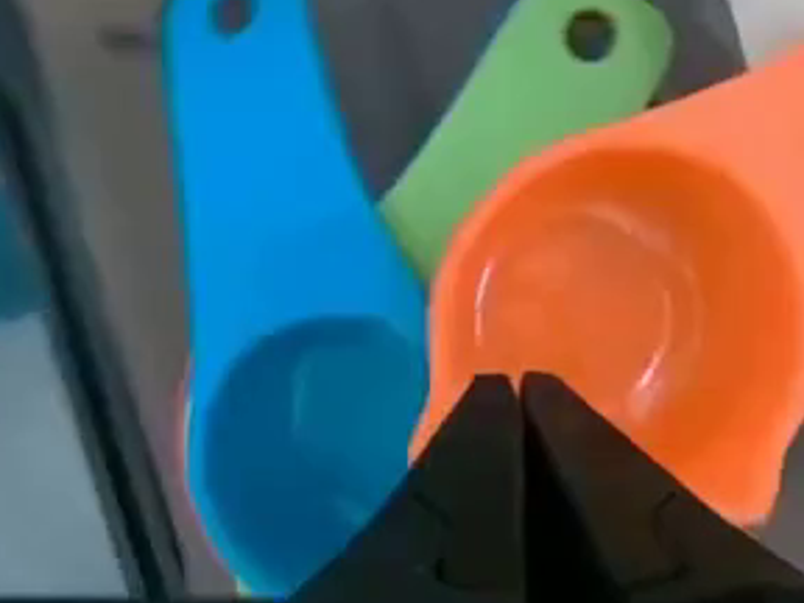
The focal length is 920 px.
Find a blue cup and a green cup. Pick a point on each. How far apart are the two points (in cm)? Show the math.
Blue cup: pixel (269, 397), depth ~ 17.8 cm
Green cup: pixel (534, 107), depth ~ 16.3 cm
Difference across the image ~ 7.3 cm
Depth difference = 17.8 - 16.3 = 1.5 cm
Total distance = sqrt(difference across the image**2 + depth difference**2) = sqrt(7.3**2 + 1.5**2) = 7.5 cm
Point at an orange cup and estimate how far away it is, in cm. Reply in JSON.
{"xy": [635, 314], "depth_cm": 14.2}
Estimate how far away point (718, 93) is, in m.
0.13
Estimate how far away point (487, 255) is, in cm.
13.5
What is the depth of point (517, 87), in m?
0.17
